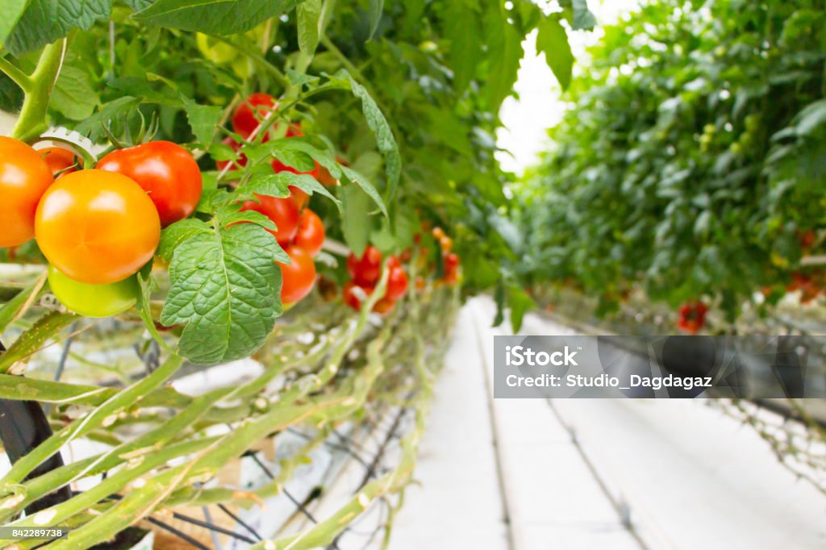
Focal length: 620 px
| the yellow-orange tomato at (98, 227) grip opening (centimeters) | 6.7 |
| the green leaf at (224, 293) width, estimated (centimeters) | 6.3 |
| the unripe green tomato at (94, 295) depth estimate (centimeters) | 36.8 |
